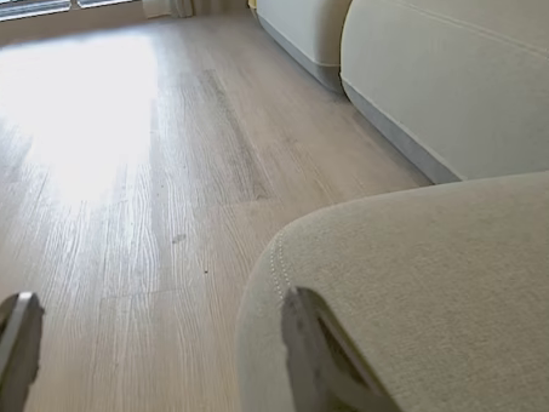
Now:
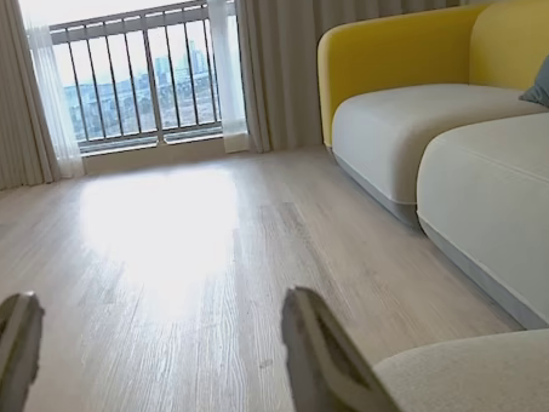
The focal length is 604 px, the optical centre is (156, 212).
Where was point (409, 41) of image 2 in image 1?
out of view
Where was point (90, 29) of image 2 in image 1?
out of view
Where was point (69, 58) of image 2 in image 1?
out of view
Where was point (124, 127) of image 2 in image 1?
out of view
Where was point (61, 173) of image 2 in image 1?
out of view
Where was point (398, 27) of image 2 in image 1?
out of view
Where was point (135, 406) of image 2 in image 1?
[38, 286]
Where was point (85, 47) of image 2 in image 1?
out of view
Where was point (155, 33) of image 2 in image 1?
out of view
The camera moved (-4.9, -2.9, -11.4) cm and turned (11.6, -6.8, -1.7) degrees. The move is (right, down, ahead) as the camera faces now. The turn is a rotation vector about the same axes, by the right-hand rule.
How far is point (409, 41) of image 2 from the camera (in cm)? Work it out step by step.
Same point in image 1: out of view, so can't triangulate
Depth ≈ 257.6 cm
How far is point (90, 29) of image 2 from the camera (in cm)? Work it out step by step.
Same point in image 1: out of view, so can't triangulate
Depth ≈ 363.2 cm
